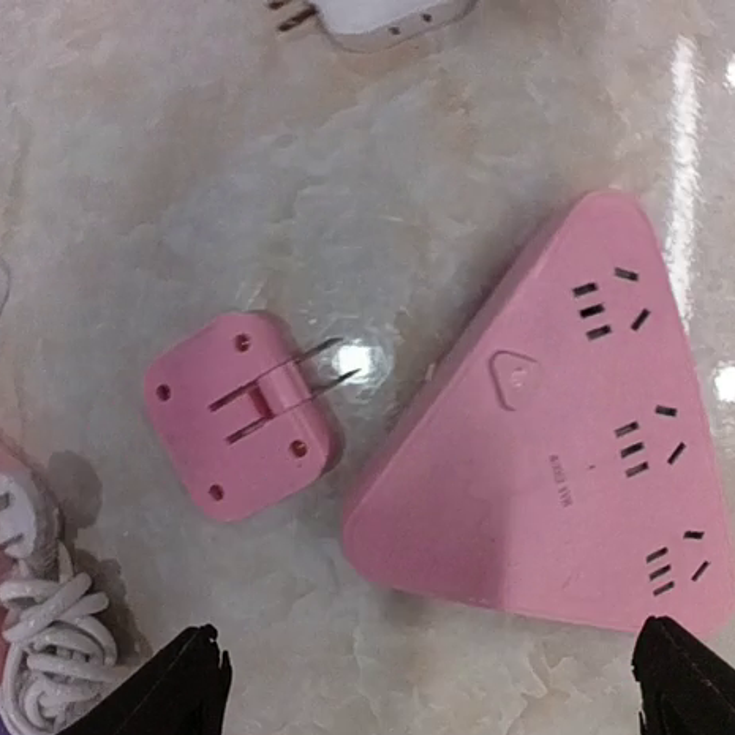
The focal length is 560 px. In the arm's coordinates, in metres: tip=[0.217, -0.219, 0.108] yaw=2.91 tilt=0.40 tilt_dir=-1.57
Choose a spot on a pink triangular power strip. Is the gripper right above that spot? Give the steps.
Pink triangular power strip: pixel (542, 482)
Going straight down, the gripper lands at: (444, 552)
Offset right in the picture ≈ 0.027 m
Offset up in the picture ≈ 0.018 m
Picture right, in the arm's axes = (cos(yaw), sin(yaw)) = (cos(2.91), sin(2.91)) = (-0.973, 0.230)
Picture up, in the arm's axes = (-sin(yaw), cos(yaw)) = (-0.230, -0.973)
Move = offset right × picture right + offset up × picture up = 0.027 × (-0.973, 0.230) + 0.018 × (-0.230, -0.973) = (-0.030, -0.011) m
New position = tip + move = (0.217, -0.219) + (-0.030, -0.011) = (0.187, -0.230) m
Distance to move = √((-0.030)² + (-0.011)²) = 0.032 m
Lined up (within 0.02 m)? 0.032 ≥ 0.02, so no
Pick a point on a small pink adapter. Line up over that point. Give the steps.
Small pink adapter: pixel (237, 414)
Going straight down, the gripper lands at: (444, 552)
Offset right in the picture ≈ -0.071 m
Offset up in the picture ≈ 0.035 m
Picture right, in the arm's axes = (cos(yaw), sin(yaw)) = (cos(2.91), sin(2.91)) = (-0.973, 0.230)
Picture up, in the arm's axes = (-sin(yaw), cos(yaw)) = (-0.230, -0.973)
Move = offset right × picture right + offset up × picture up = -0.071 × (-0.973, 0.230) + 0.035 × (-0.230, -0.973) = (0.061, -0.050) m
New position = tip + move = (0.217, -0.219) + (0.061, -0.050) = (0.278, -0.269) m
Distance to move = √(0.061² + (-0.050)²) = 0.079 m
Lined up to begin with (within 0.02 m)? 0.079 ≥ 0.02, so no
